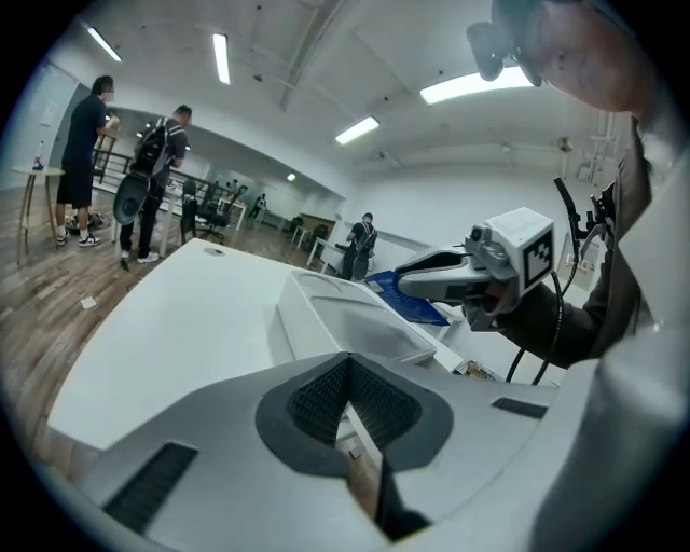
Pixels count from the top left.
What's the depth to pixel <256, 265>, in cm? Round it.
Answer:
47 centimetres.
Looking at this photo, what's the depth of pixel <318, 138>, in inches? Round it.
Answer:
135 inches.
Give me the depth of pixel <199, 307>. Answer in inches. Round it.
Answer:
8 inches.
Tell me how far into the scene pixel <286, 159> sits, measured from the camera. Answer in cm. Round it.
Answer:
335 centimetres.
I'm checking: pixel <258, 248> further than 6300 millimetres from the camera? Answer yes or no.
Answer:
No.
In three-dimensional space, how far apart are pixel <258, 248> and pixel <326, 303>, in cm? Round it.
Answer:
366 centimetres.
